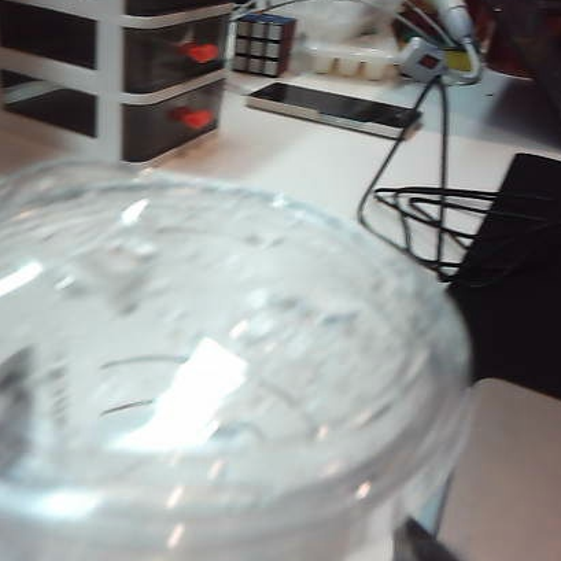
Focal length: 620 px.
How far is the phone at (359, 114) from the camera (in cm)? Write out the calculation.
True size ≈ 16.4 cm
Edges: (253, 92), (418, 127)
Apparent size = √((418 − 253)² + (127 − 92)²) = 169 px
Depth = focal length × true size ÷ apparent size = 620 × 16.4 ÷ 169 = 60.2 cm
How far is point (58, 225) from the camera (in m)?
0.38
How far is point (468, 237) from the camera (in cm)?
40.1
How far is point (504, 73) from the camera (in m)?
0.86
